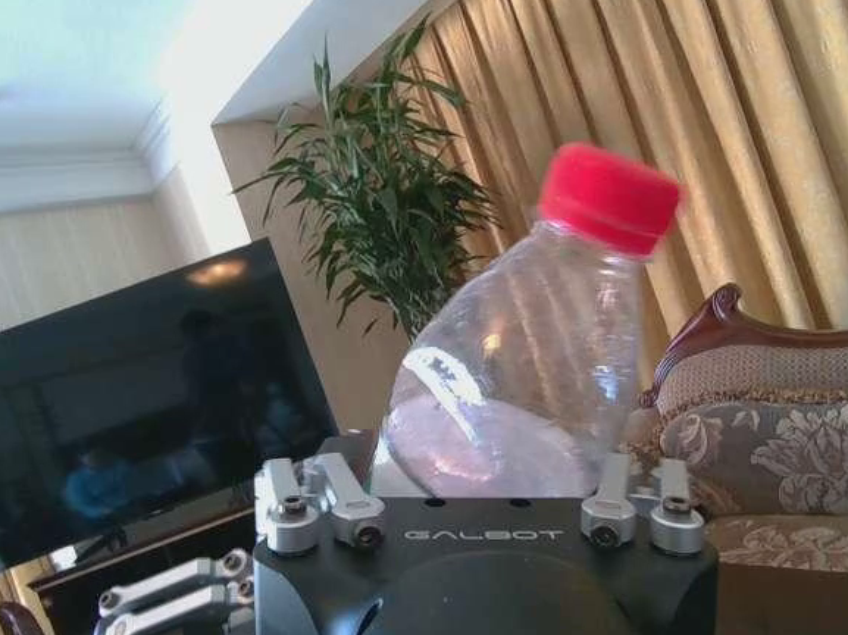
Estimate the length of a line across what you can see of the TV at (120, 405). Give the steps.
Real size: about 88.8 cm
Endpoints: (84, 303), (158, 511)
Size in pixels = sqrt((158 - 84)^2 + (511 - 303)^2) = 221 px
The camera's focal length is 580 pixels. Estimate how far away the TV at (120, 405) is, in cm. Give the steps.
Distance = focal length * real size / size in pixels = 580 * 88.8 / 221 = 233.0 cm
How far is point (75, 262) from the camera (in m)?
2.953
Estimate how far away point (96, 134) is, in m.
2.851
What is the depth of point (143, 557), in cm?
214.1
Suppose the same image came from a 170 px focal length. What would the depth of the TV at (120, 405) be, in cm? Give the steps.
Distance = focal length * real size / size in pixels = 170 * 88.8 / 221 = 68.3 cm
